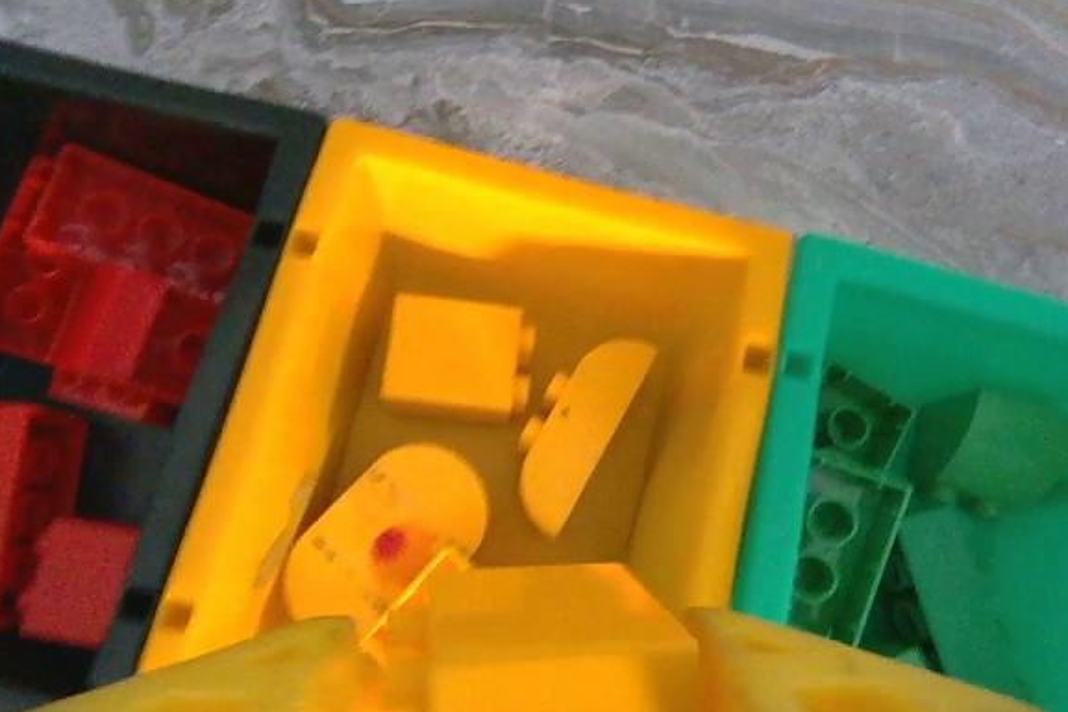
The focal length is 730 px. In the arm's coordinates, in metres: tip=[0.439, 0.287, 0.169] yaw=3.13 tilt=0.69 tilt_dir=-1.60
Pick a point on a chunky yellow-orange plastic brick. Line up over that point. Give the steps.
Chunky yellow-orange plastic brick: at (558, 640)
Going straight down, the gripper lands at: (521, 647)
Offset right in the image ≈ 0.004 m
Offset up in the image ≈ 0.003 m
Image right, in the arm's axes = (cos(yaw), sin(yaw)) = (cos(3.13), sin(3.13)) = (-1.000, 0.012)
Image up, in the arm's axes = (-sin(yaw), cos(yaw)) = (-0.012, -1.000)
Move = offset right · image right + offset up · image up = 0.004 · (-1.000, 0.012) + 0.003 · (-0.012, -1.000) = (-0.004, -0.003) m
Target = tip + move = (0.439, 0.287) + (-0.004, -0.003) = (0.435, 0.284) m
Distance to move = √((-0.004)² + (-0.003)²) = 0.005 m
Lined up already (within 0.02 m)? 0.005 < 0.02, so yes
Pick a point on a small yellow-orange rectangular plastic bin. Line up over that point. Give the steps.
Small yellow-orange rectangular plastic bin: at (530, 235)
Going straight down, the gripper lands at: (521, 647)
Offset right in the image ≈ 0.006 m
Offset up in the image ≈ 0.096 m
Image right, in the arm's axes = (cos(yaw), sin(yaw)) = (cos(3.13), sin(3.13)) = (-1.000, 0.012)
Image up, in the arm's axes = (-sin(yaw), cos(yaw)) = (-0.012, -1.000)
Move = offset right · image right + offset up · image up = 0.006 · (-1.000, 0.012) + 0.096 · (-0.012, -1.000) = (-0.007, -0.096) m
Target = tip + move = (0.439, 0.287) + (-0.007, -0.096) = (0.432, 0.191) m
Distance to move = √((-0.007)² + (-0.096)²) = 0.096 m
Lined up already (within 0.02 m)? 0.096 ≥ 0.02, so no
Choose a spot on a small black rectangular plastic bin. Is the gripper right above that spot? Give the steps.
Small black rectangular plastic bin: at (100, 76)
Going straight down, the gripper lands at: (521, 647)
Offset right in the image ≈ -0.104 m
Offset up in the image ≈ 0.134 m
Image right, in the arm's axes = (cos(yaw), sin(yaw)) = (cos(3.13), sin(3.13)) = (-1.000, 0.012)
Image up, in the arm's axes = (-sin(yaw), cos(yaw)) = (-0.012, -1.000)
Move = offset right · image right + offset up · image up = -0.104 · (-1.000, 0.012) + 0.134 · (-0.012, -1.000) = (0.102, -0.135) m
Target = tip + move = (0.439, 0.287) + (0.102, -0.135) = (0.541, 0.152) m
Distance to move = √(0.102² + (-0.135)²) = 0.169 m
Lined up (within 0.02 m)? 0.169 ≥ 0.02, so no
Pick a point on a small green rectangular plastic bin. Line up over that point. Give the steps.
Small green rectangular plastic bin: at (956, 300)
Going straight down, the gripper lands at: (521, 647)
Offset right in the image ≈ 0.110 m
Offset up in the image ≈ 0.071 m
Image right, in the arm's axes = (cos(yaw), sin(yaw)) = (cos(3.13), sin(3.13)) = (-1.000, 0.012)
Image up, in the arm's axes = (-sin(yaw), cos(yaw)) = (-0.012, -1.000)
Move = offset right · image right + offset up · image up = 0.110 · (-1.000, 0.012) + 0.071 · (-0.012, -1.000) = (-0.111, -0.070) m
Target = tip + move = (0.439, 0.287) + (-0.111, -0.070) = (0.328, 0.217) m
Distance to move = √((-0.111)² + (-0.070)²) = 0.131 m
Lined up already (within 0.02 m)? 0.131 ≥ 0.02, so no
